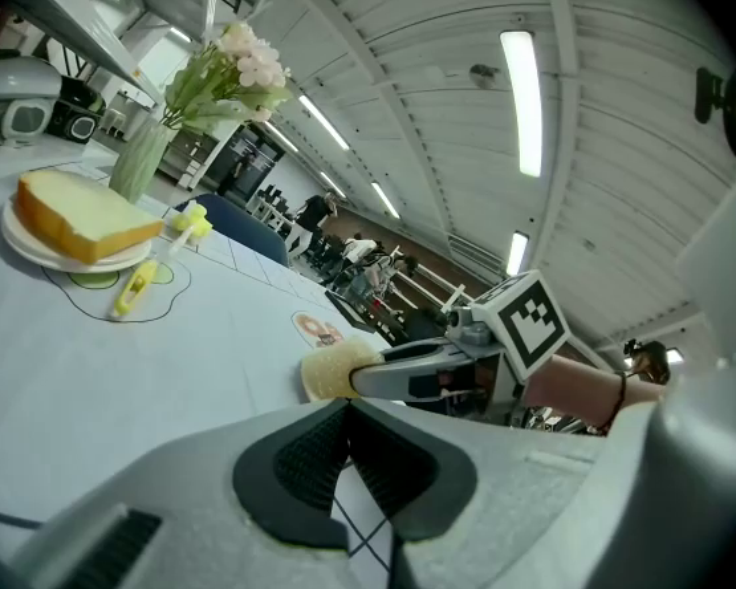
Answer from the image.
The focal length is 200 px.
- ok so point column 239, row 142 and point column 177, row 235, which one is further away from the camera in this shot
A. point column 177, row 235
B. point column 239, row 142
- B. point column 239, row 142
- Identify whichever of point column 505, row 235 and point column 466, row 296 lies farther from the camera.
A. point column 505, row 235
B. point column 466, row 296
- B. point column 466, row 296
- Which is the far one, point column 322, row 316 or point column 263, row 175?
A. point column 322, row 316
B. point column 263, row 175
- B. point column 263, row 175
